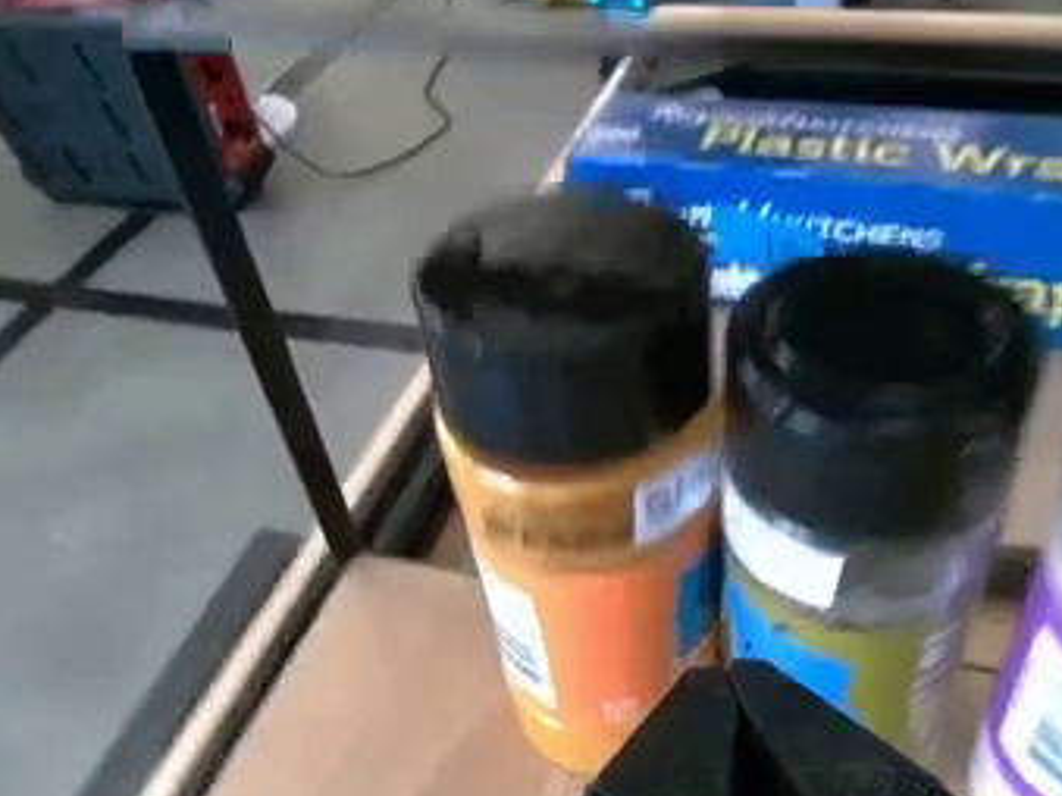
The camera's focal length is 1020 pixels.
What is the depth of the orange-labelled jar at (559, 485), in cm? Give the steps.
True size ≈ 4.1 cm
Endpoints: (460, 502), (719, 459)
Size in the image = √((719 − 460)² + (502 − 459)²) = 263 px
Distance from the camera = focal length × true size / size in the image = 1020 × 4.1 / 263 = 15.9 cm
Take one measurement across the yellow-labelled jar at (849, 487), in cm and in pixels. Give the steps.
True size ≈ 4.3 cm
Endpoints: (725, 456), (1002, 526)
Size in the image = √((1002 − 725)² + (526 − 456)²) = 286 px
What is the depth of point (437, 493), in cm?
32.8
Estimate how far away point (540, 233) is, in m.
0.149
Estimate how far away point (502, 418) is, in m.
0.143
